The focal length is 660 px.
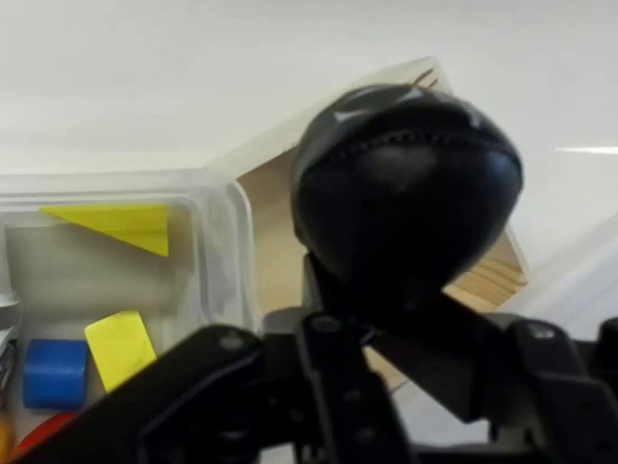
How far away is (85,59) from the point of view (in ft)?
1.049

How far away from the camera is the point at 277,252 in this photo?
36.3 centimetres

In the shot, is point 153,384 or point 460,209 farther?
point 460,209

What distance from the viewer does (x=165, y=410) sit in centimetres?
10.0

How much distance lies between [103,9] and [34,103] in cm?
5.8

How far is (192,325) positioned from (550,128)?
23.2 centimetres

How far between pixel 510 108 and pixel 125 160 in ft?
0.709

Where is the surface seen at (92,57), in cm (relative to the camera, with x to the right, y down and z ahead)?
(-10.9, -8.8, 32.0)

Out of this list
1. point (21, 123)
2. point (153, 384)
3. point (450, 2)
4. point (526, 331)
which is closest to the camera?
point (153, 384)

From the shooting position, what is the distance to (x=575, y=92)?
395 millimetres

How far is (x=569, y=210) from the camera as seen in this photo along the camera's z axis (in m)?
0.405

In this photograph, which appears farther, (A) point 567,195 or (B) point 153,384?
(A) point 567,195

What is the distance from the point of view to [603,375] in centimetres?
12.0

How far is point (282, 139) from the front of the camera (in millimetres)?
316

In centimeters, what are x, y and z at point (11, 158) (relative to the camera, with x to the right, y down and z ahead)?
(-14.9, -3.7, 31.6)

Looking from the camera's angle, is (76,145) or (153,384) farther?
(76,145)

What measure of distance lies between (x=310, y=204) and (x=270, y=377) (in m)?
0.040

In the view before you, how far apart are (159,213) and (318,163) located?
0.187m

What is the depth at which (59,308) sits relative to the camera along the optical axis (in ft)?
1.091

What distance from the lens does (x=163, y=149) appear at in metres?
0.337

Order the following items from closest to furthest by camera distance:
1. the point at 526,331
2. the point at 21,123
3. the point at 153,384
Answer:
the point at 153,384 → the point at 526,331 → the point at 21,123

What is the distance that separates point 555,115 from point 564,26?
0.161 feet

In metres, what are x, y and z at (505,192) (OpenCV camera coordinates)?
(0.040, -0.008, 0.140)
